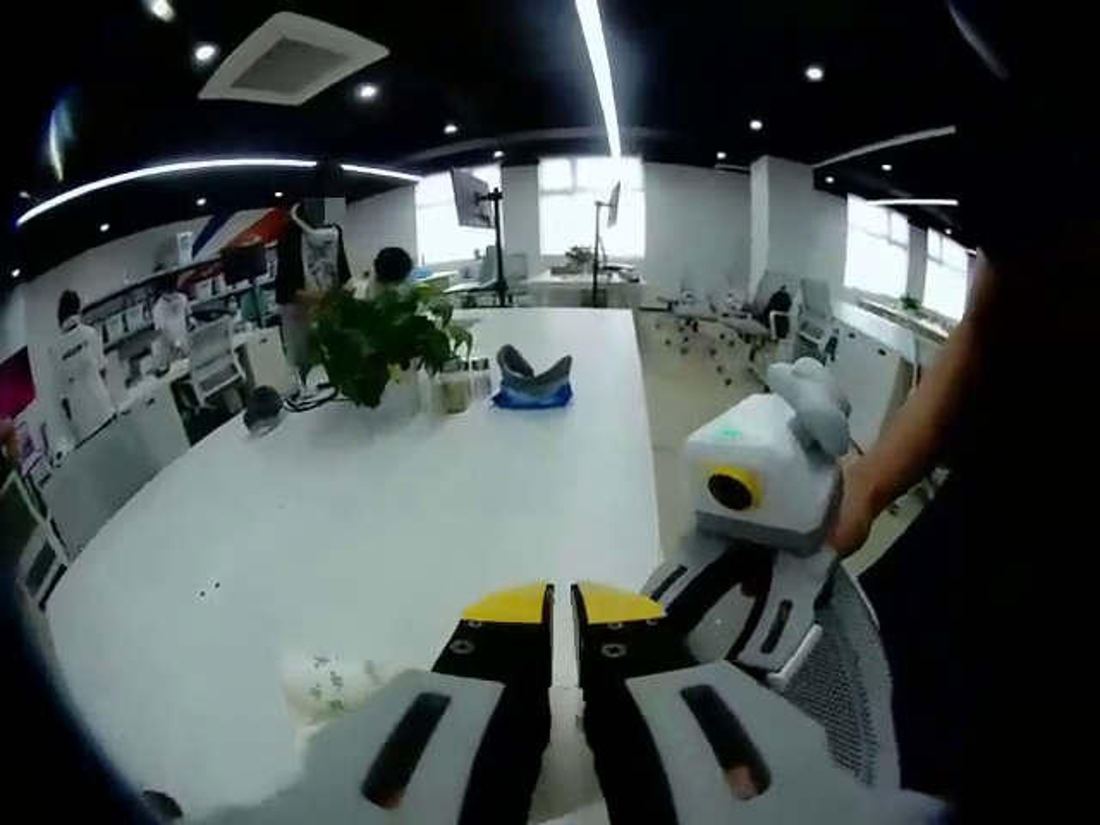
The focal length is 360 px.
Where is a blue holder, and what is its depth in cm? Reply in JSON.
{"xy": [533, 384], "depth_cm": 79.1}
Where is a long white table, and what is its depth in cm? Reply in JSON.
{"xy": [344, 516], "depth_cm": 48.3}
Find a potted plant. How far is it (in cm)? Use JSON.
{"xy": [378, 334], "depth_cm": 66.2}
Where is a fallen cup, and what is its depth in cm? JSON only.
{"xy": [327, 683], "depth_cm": 20.0}
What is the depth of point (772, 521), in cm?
13.7
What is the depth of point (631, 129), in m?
3.593
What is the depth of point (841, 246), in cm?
367.9
